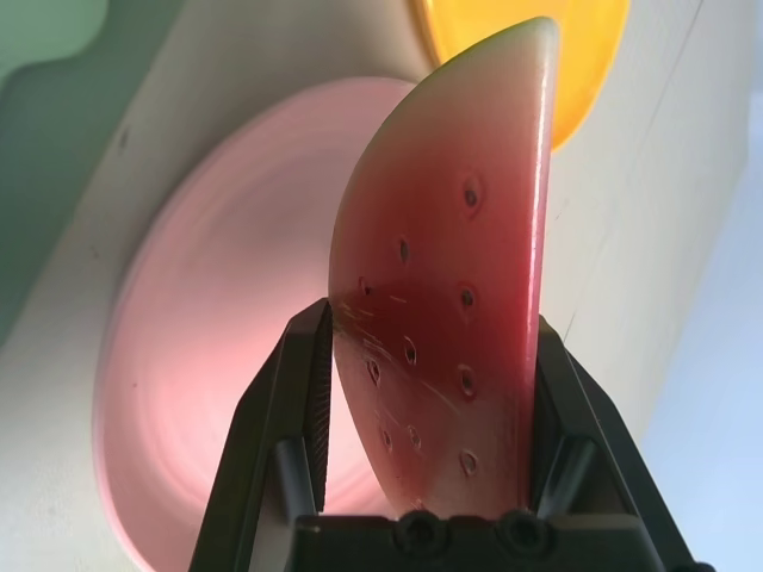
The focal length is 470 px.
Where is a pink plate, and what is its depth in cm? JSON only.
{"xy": [231, 261], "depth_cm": 15.0}
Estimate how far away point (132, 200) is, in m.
0.127
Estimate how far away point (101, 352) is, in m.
0.131
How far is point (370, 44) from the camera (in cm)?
17.0
